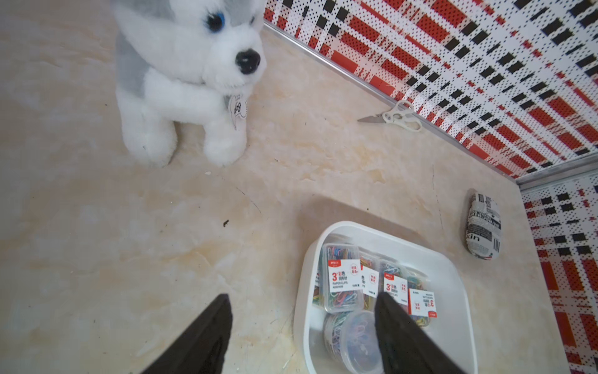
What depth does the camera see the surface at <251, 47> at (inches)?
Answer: ~6.3 in
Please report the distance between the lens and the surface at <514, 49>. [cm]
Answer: ~41.6 cm
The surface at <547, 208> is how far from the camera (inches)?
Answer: ~24.0 in
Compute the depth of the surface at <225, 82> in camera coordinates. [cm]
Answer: ~16.6 cm
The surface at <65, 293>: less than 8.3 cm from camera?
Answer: no
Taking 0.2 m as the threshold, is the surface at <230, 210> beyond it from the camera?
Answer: yes
